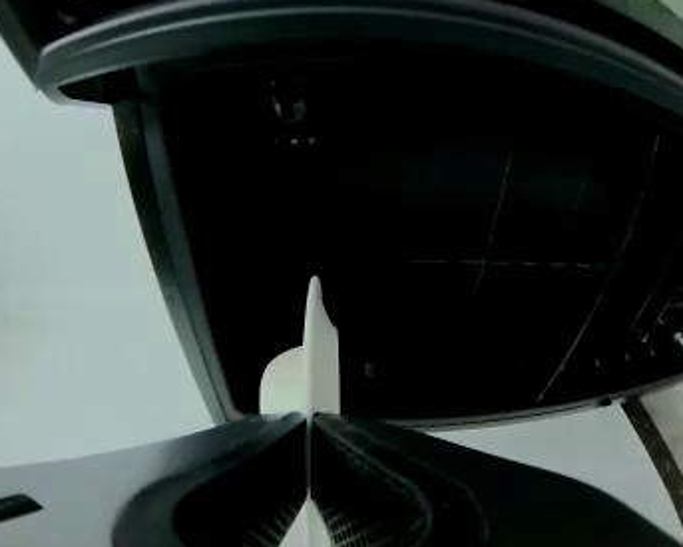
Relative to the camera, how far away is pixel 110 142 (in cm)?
53.3

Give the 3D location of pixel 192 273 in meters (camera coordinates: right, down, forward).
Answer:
(-0.102, 0.000, 0.190)

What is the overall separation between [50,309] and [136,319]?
388 millimetres

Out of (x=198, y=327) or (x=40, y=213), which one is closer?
(x=198, y=327)

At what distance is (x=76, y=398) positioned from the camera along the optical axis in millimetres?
588

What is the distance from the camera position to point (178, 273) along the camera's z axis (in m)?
0.188

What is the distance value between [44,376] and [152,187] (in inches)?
37.59

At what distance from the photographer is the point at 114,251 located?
0.684m

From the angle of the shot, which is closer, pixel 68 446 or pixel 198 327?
pixel 198 327

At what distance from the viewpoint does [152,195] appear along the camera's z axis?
0.158 meters

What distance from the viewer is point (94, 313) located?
799 millimetres

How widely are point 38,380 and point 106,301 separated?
0.326 metres

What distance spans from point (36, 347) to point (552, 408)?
52.03 inches

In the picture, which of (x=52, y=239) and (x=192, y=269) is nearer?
(x=192, y=269)

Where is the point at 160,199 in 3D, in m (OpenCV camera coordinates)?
(-0.109, -0.045, 0.159)

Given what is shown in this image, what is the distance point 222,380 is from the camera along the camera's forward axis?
0.257 m

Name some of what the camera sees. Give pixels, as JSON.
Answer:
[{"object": "plate", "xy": [311, 357]}]

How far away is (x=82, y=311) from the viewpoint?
794 mm
